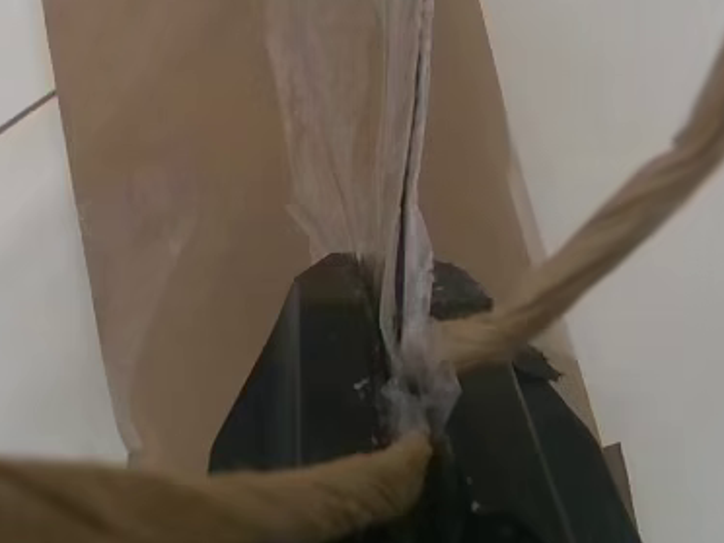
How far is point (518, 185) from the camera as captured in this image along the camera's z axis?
19.6cm

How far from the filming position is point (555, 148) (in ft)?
0.662

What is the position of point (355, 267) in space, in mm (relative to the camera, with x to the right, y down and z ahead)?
(-1, -1, 84)

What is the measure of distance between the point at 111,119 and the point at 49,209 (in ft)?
0.094

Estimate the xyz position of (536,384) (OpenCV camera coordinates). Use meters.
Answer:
(0.015, 0.010, 0.070)

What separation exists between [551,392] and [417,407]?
12mm

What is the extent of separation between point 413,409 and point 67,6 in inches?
7.24

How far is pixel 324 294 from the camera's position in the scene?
0.078 m

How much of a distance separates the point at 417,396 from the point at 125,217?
14.2 cm

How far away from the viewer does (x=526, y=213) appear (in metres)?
0.194

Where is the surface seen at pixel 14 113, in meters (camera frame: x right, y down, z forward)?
(-0.095, -0.043, 0.200)

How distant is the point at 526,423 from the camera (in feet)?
0.218

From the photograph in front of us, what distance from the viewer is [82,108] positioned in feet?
0.652

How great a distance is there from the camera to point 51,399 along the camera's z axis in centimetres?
18.5

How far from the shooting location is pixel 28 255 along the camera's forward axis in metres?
0.193

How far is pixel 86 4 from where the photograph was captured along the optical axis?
0.669 feet
